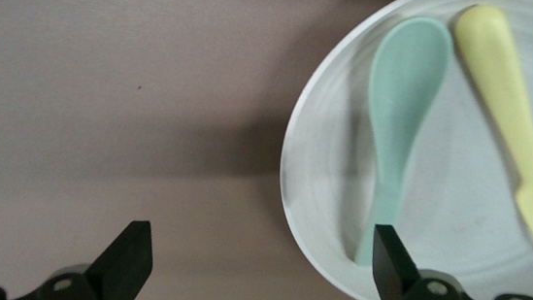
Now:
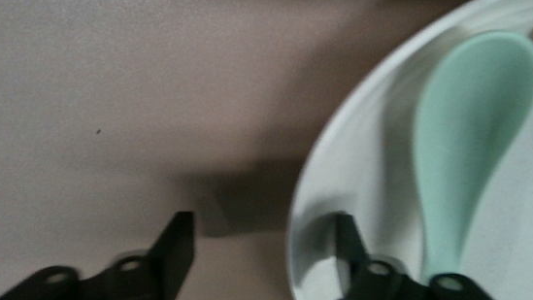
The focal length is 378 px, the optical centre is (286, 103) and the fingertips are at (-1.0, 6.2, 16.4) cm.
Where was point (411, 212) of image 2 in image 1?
[369, 152]
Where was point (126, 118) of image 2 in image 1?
[161, 78]
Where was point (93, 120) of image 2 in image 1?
[136, 79]
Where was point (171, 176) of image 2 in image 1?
[189, 128]
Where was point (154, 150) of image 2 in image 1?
[179, 105]
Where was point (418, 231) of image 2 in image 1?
[374, 167]
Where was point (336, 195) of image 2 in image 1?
[315, 139]
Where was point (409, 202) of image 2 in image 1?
[368, 144]
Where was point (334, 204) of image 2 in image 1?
[313, 145]
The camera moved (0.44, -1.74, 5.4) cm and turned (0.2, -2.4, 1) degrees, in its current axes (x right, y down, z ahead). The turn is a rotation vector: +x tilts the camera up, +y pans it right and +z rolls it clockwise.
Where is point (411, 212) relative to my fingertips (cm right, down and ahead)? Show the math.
Match in image 1: (369, 152)
Lens distortion: small
Corrected for the turn = (369, 152) rotated by (-0.2, 2.4, -1) degrees = (387, 152)
Disparity in y = 152 - 212 = -60 px
Pixels from centre = 152 - 103 = 49 px
Depth = (focal length * move down - pixels from centre * move ahead) / disparity = (378 * (-1.74) - 49 * 5.4) / (-60) = (-657.72 - 264.6) / (-60) = -922.32 / (-60) = 15.4 cm
Right of the camera = (x - centre x) * depth / focal length = (411 - 286) * 15.4 / 378 = 5.1 cm
Down from the camera = (y - centre y) * depth / focal length = (212 - 103) * 15.4 / 378 = 4.4 cm
Offset = (right, down, depth) - fingertips = (5.1, 4.4, 15.4) - (-1.0, 6.2, 16.4) = (6.1, -1.8, -1.0) cm
Between the fingers? no
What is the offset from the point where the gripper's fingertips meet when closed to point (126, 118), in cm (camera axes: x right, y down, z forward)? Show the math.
Match in image 1: (161, 78)
Lens distortion: small
Corrected for the turn = (161, 78) rotated by (-0.2, 2.4, -1) degrees = (178, 82)
Disparity in x = 178 - 126 = 52 px
Pixels from centre = 178 - 286 = -108 px
Depth = (focal length * move right - pixels from centre * move ahead) / disparity = (378 * 0.44 - (-108) * 5.4) / 52 = (166.32 - (-583.2)) / 52 = 749.52 / 52 = 14.4 cm
Right of the camera = (x - centre x) * depth / focal length = (126 - 286) * 14.4 / 378 = -6.1 cm
Down from the camera = (y - centre y) * depth / focal length = (118 - 103) * 14.4 / 378 = 0.6 cm
Offset = (right, down, depth) - fingertips = (-6.1, 0.6, 14.4) - (-1.0, 6.2, 16.4) = (-5.1, -5.6, -2.0) cm
Between the fingers? no
